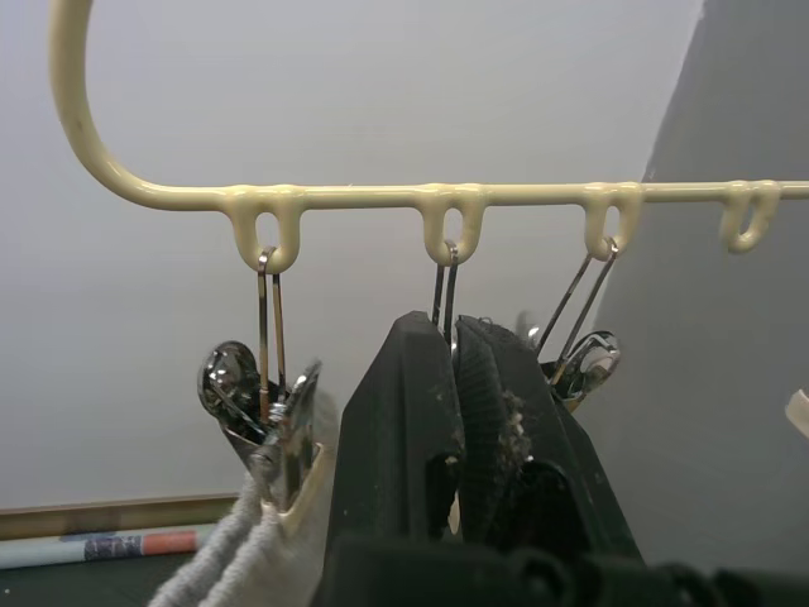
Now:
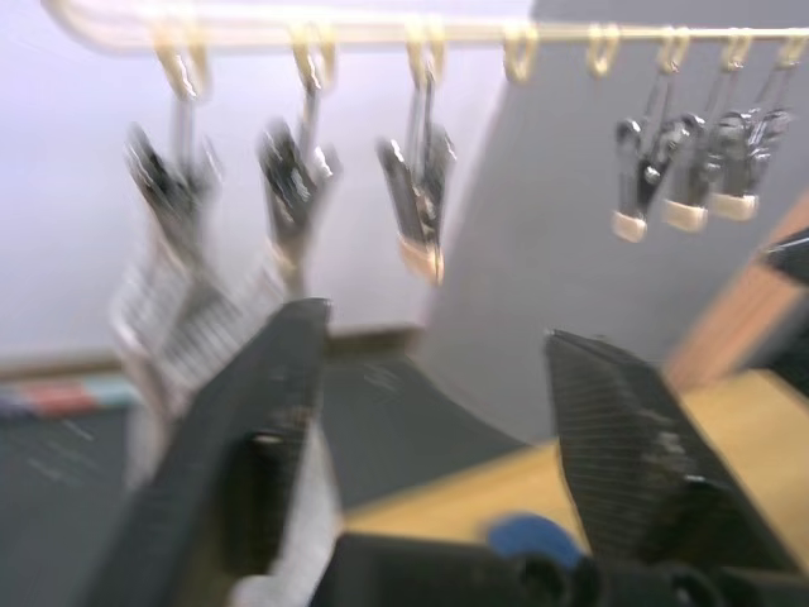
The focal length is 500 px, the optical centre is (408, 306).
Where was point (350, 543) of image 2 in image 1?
on the gripper
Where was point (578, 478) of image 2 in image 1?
on the gripper
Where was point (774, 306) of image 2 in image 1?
out of view
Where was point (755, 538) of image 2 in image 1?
on the gripper
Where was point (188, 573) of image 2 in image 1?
on the gripper
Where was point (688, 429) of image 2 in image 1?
on the gripper
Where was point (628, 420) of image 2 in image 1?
on the gripper
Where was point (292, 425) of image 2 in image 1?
on the gripper
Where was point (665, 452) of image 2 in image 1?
on the gripper
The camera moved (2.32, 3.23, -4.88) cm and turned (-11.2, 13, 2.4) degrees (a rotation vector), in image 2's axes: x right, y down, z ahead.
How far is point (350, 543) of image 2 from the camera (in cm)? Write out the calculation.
Same point in image 1: it moves with the camera, so can't triangulate
Estimated depth: about 5.0 cm
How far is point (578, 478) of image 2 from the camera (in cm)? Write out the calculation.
Same point in image 1: it moves with the camera, so can't triangulate
Estimated depth: about 8.2 cm
